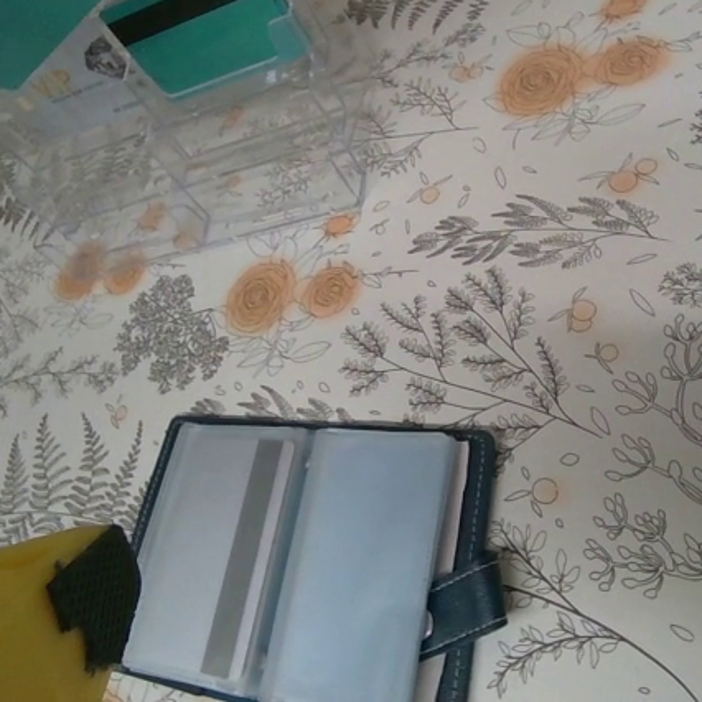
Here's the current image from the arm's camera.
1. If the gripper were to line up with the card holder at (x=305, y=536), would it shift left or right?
Easy: left.
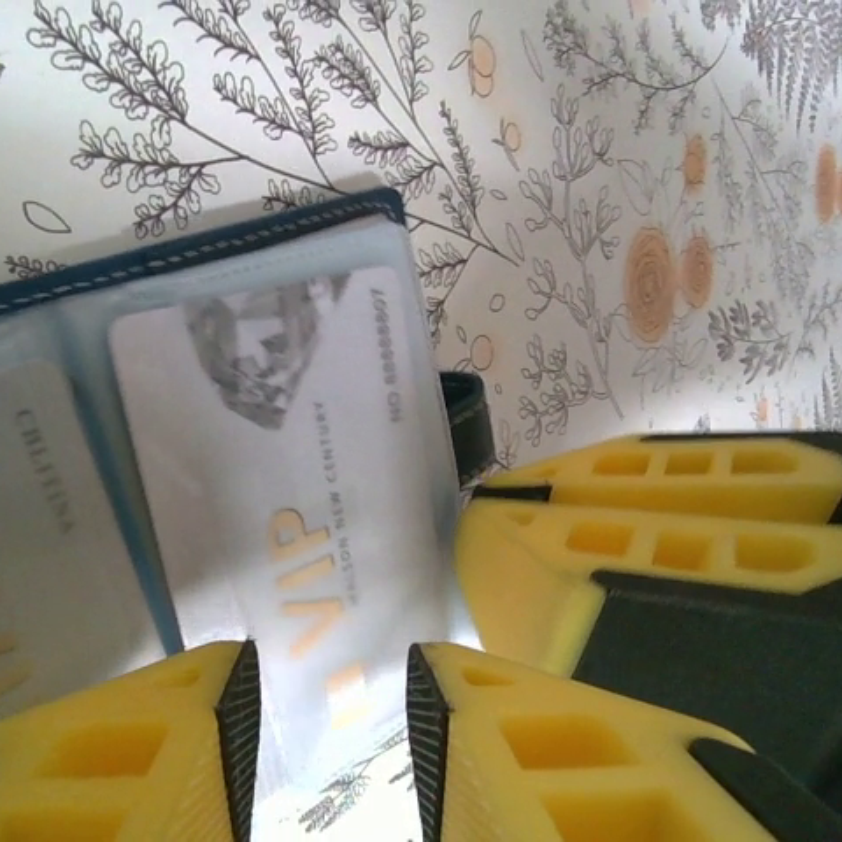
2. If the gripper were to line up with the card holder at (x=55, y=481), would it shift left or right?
Easy: left.
